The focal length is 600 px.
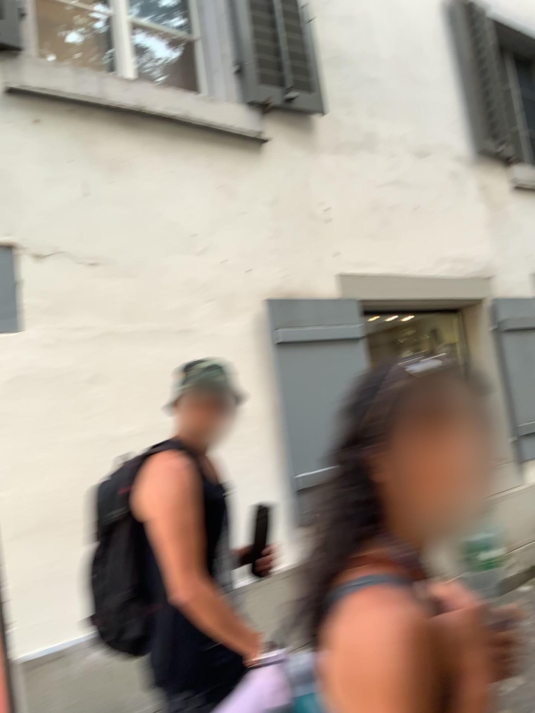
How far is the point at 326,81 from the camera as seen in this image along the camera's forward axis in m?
3.81

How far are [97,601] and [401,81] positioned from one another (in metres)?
3.98

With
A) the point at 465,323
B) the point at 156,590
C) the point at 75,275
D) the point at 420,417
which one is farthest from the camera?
the point at 465,323

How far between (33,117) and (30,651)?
87.9 inches

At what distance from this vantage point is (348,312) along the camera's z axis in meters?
3.49

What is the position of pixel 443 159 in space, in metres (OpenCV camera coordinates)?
(1.29, -1.45, 4.41)

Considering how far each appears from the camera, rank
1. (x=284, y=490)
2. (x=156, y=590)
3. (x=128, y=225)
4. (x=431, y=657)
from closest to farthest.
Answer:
(x=431, y=657) → (x=156, y=590) → (x=128, y=225) → (x=284, y=490)

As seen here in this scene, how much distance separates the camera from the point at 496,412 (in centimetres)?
439

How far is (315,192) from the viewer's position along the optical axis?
11.8 ft

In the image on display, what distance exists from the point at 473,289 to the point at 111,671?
3.37 metres

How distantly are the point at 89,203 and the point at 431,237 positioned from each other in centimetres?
243

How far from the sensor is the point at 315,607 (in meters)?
0.80

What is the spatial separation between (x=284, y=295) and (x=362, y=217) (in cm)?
88

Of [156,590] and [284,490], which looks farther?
[284,490]

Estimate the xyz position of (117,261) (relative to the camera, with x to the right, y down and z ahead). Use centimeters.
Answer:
(-71, -44, 280)

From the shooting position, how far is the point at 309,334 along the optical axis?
3279 millimetres

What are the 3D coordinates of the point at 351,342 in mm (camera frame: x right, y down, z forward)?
(483, -70, 3492)

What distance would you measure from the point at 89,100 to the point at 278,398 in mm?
1717

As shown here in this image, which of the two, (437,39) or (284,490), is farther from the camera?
(437,39)

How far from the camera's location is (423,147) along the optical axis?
4289 millimetres

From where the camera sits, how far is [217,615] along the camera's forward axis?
1502 millimetres

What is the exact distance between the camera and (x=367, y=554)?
2.59ft

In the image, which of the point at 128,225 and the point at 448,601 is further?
the point at 128,225
